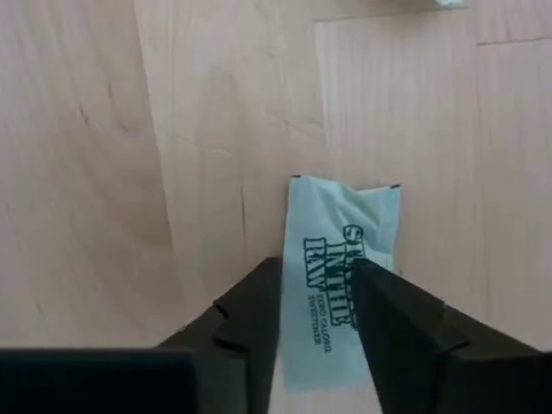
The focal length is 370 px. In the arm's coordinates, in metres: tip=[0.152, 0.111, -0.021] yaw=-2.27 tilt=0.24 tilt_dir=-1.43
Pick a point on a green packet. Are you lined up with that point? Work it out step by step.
Green packet: at (342, 225)
Going straight down, the gripper lands at: (314, 272)
Error right in the picture ≈ 0.005 m
Error up in the picture ≈ 0.016 m
Picture right, in the arm's axes = (cos(yaw), sin(yaw)) = (cos(-2.27), sin(-2.27)) = (-0.644, -0.765)
Picture up, in the arm's axes = (-sin(yaw), cos(yaw)) = (0.765, -0.644)
Move = error right × picture right + error up × picture up = 0.005 × (-0.644, -0.765) + 0.016 × (0.765, -0.644) = (0.009, -0.014) m
Goal = tip + move = (0.152, 0.111) + (0.009, -0.014) = (0.161, 0.097) m
Length of the move = √(0.009² + (-0.014)²) = 0.017 m
Lined up (within 0.02 m)? 0.017 < 0.02, so yes
